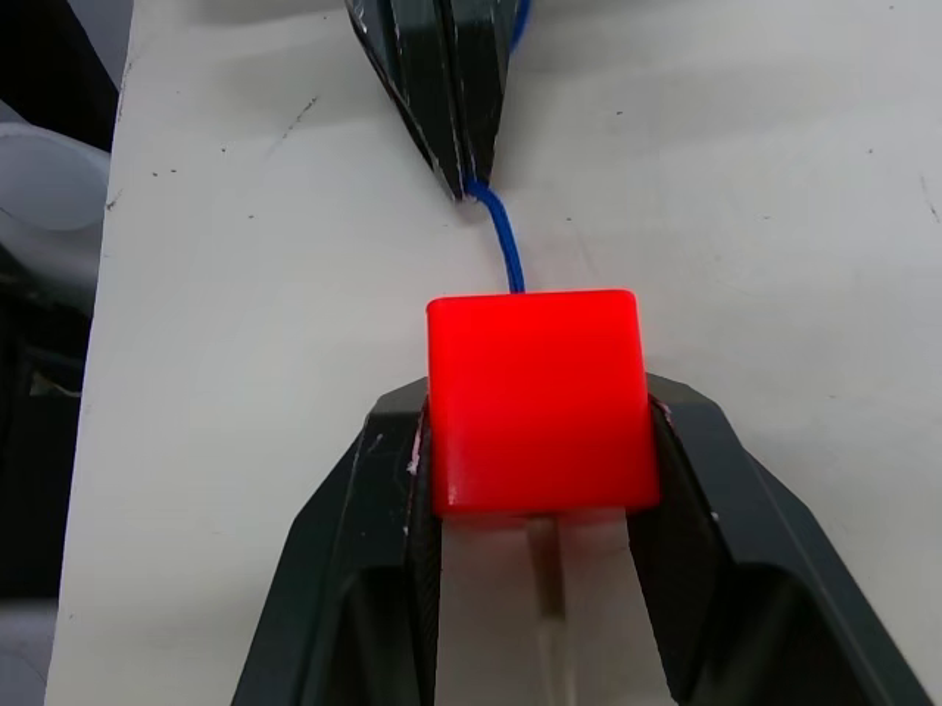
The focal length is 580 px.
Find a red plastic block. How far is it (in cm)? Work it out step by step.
Location: (537, 386)
Edges: (430, 408), (647, 398)
Size in pixels = sqrt((647 - 430)^2 + (408 - 398)^2) = 217 px
Actual size ≈ 2.8 cm
Distance from the camera = focal length * actual size / size in pixels = 580 * 2.8 / 217 = 7.5 cm
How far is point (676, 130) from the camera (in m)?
0.13
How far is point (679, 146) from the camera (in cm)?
12.5
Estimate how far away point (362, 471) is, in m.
0.07
